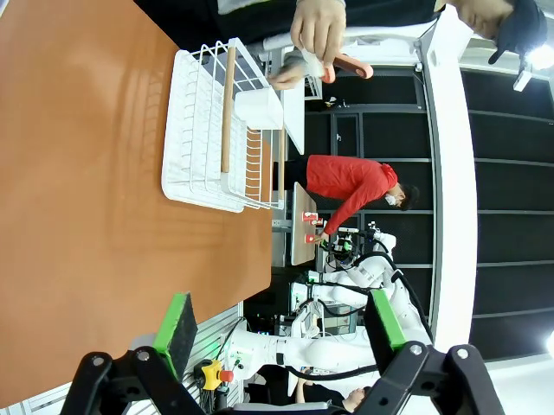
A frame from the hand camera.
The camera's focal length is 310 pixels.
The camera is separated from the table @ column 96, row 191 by 1.3 feet.
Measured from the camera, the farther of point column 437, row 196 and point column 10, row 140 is point column 437, row 196.
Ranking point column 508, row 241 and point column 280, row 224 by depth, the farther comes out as point column 508, row 241.
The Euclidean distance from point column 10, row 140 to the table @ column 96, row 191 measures 0.5 feet.
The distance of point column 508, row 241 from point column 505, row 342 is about 5.3 feet.
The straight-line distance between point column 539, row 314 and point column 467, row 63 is 14.1 feet.
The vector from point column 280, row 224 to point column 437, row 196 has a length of 10.6 feet.
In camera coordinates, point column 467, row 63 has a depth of 13.8 feet.
